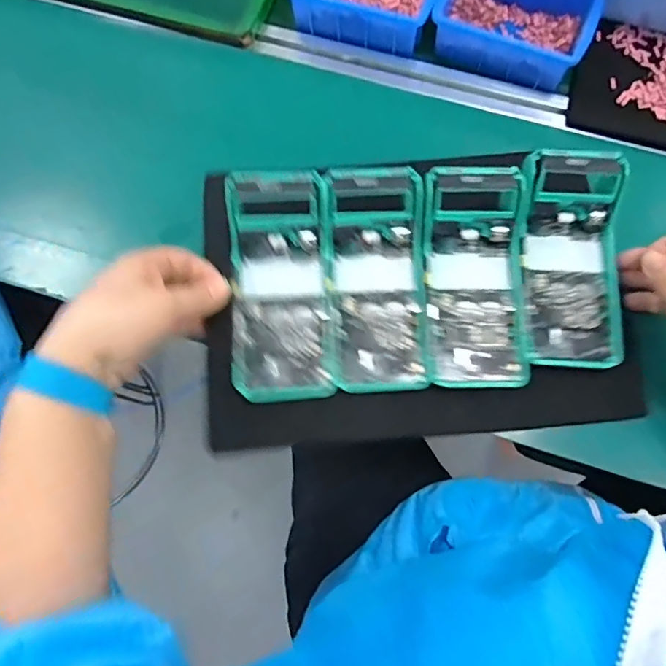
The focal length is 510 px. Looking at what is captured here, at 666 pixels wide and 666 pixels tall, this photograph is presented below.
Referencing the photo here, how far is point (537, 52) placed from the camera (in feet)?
1.474

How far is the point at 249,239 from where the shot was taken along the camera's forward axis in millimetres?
422

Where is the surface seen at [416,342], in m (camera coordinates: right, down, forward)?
(0.067, 0.007, 0.407)

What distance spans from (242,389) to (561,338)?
10.04 inches

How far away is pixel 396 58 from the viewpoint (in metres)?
0.509

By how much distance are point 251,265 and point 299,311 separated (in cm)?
5.7

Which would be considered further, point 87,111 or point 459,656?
point 87,111

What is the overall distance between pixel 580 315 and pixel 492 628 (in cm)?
26.3

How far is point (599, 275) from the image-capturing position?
0.414 metres

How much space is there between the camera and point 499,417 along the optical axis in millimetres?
400

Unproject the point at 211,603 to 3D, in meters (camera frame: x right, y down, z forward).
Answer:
(-0.237, 0.531, 1.050)

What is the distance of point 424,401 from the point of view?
1.325 ft

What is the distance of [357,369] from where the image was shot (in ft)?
1.325

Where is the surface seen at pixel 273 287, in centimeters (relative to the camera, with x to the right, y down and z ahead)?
(-4.8, -3.8, 42.2)

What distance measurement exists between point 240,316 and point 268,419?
8.3cm

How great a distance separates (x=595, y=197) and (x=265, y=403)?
0.308m

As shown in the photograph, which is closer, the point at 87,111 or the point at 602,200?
the point at 602,200

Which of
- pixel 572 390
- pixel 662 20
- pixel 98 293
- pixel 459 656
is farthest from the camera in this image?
pixel 662 20

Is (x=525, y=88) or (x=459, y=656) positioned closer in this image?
(x=459, y=656)

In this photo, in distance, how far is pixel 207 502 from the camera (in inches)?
44.48

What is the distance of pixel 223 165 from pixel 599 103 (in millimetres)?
398

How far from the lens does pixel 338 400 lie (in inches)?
15.71

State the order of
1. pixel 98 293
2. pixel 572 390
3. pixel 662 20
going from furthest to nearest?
pixel 662 20 → pixel 572 390 → pixel 98 293
